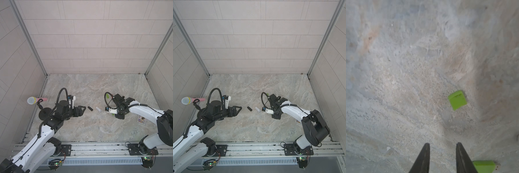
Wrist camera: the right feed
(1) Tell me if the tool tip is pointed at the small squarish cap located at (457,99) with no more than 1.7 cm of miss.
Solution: nope
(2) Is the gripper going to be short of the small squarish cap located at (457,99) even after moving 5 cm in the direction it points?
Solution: nope
